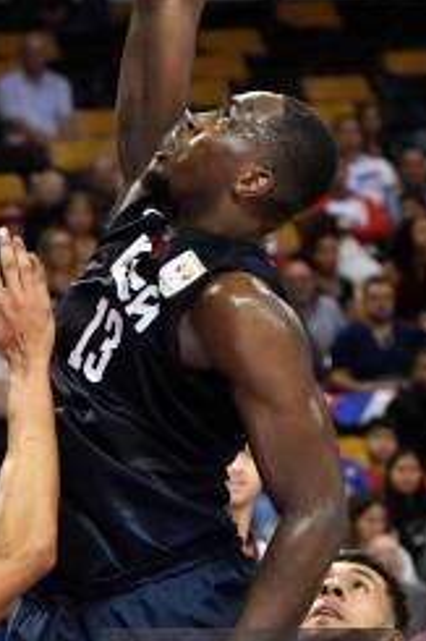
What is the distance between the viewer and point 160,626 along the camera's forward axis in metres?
4.78

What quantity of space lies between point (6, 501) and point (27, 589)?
0.33 metres

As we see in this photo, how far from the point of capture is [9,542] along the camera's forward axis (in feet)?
14.8

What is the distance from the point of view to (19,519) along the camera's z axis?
4.53 m

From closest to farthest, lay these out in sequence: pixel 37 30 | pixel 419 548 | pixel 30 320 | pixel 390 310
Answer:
pixel 30 320
pixel 419 548
pixel 390 310
pixel 37 30

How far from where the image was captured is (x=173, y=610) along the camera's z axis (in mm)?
4800

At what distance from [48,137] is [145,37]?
11886 mm

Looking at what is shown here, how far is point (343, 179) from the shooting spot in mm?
16735

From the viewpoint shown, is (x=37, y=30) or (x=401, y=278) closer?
(x=401, y=278)

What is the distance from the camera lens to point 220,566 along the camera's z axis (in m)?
4.88

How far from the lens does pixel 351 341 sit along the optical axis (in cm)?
1429

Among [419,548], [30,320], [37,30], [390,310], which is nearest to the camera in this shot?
[30,320]

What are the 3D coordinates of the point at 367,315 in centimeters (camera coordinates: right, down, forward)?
(79, -3, 1453)

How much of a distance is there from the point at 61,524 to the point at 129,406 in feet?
0.77

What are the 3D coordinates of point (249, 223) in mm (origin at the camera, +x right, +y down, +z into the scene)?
(64, -169, 4925)

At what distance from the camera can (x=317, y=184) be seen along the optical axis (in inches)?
195

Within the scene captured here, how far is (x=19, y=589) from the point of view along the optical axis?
179 inches

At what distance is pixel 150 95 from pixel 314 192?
0.58 meters

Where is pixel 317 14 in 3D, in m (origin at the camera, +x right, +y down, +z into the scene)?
(0.75, -2.20, 20.42)

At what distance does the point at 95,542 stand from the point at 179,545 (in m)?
0.14

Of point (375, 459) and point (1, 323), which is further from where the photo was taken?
point (375, 459)

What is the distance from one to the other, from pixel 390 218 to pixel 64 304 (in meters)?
11.5

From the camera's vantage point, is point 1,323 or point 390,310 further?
point 390,310
